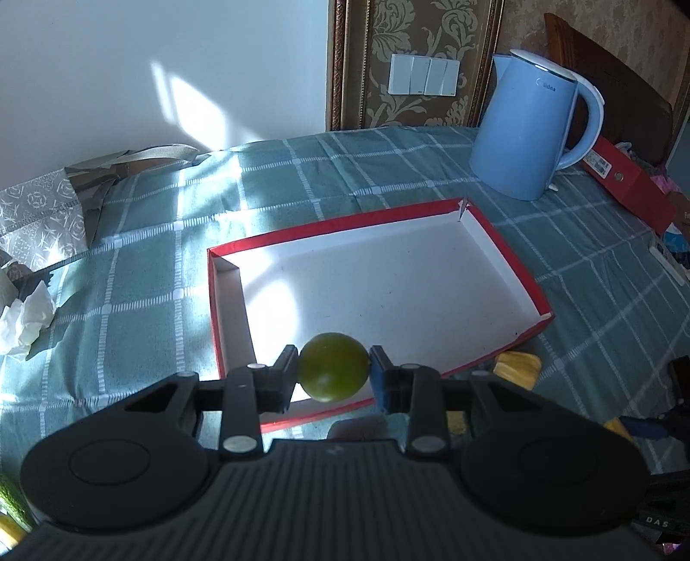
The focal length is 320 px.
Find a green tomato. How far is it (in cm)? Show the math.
Pixel: (334, 361)
Edge pixels: (333, 332), (333, 401)
Size in the image = 401 − 332 = 69 px
Actual size ≈ 3.1 cm
Distance from the camera = focal length × actual size ÷ size in the image = 320 × 3.1 ÷ 69 = 14.4 cm
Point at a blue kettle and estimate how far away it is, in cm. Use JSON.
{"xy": [516, 156], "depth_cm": 41.7}
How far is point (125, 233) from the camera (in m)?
0.35
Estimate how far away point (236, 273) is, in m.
0.33
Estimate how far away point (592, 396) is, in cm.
24.4
